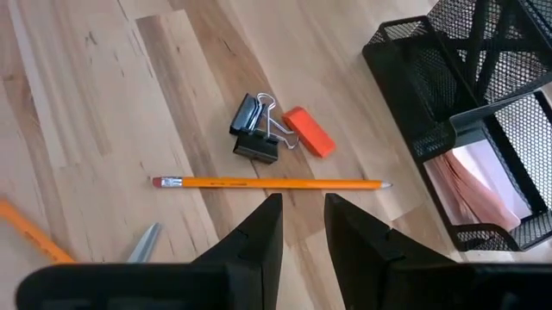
End to end, the orange eraser at (299, 121) spans about 4.9cm.
Relative to the camera, the orange pencil at (29, 231) sits at a depth of 18.0cm.
Along the camera's viewing axis, the orange eraser at (299, 121) is 23.7cm out.
